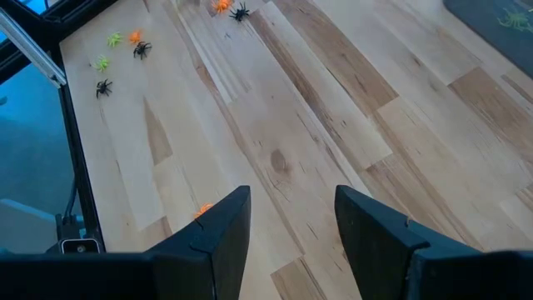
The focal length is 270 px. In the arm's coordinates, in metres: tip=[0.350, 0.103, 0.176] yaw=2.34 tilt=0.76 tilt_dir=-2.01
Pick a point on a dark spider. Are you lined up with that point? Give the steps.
Dark spider: pixel (241, 12)
Going straight down, the gripper lands at: (340, 226)
Gap right in the image ≈ -0.117 m
Gap up in the image ≈ 0.308 m
Image right, in the arm's axes = (cos(yaw), sin(yaw)) = (cos(2.34), sin(2.34)) = (-0.696, 0.718)
Image up, in the arm's axes = (-sin(yaw), cos(yaw)) = (-0.718, -0.696)
Move = gap right × image right + gap up × image up = -0.117 × (-0.696, 0.718) + 0.308 × (-0.718, -0.696) = (-0.140, -0.298) m
New position = tip + move = (0.350, 0.103) + (-0.140, -0.298) = (0.210, -0.195) m
Length of the move = √((-0.140)² + (-0.298)²) = 0.329 m
Lined up (within 0.02 m)? 0.329 ≥ 0.02, so no
